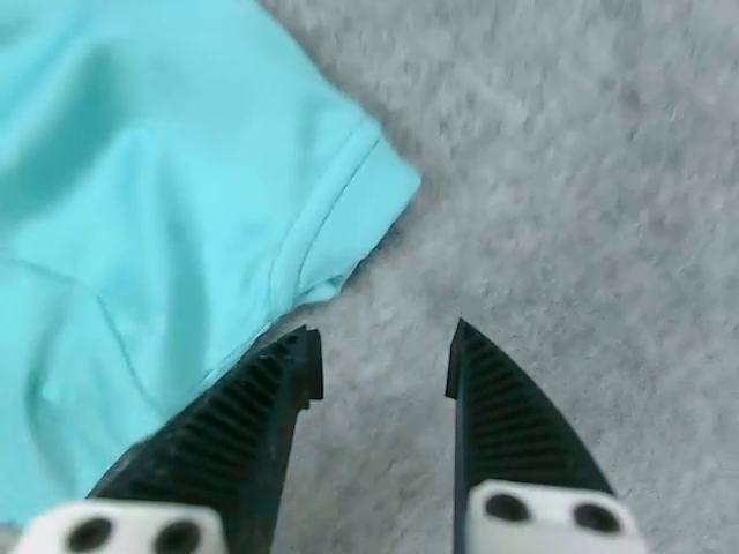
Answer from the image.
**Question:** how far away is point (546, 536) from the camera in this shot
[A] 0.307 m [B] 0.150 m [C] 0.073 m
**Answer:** C

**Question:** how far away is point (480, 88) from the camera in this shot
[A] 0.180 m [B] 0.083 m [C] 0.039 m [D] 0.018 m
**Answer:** A

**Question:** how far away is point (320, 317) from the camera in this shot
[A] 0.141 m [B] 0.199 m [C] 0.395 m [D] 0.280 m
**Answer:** B

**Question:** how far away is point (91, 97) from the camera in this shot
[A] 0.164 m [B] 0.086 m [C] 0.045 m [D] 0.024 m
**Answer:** A

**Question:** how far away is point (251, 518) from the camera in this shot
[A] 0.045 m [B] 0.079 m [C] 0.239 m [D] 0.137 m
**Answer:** B

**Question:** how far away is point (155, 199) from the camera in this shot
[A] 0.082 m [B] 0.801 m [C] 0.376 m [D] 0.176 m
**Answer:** D

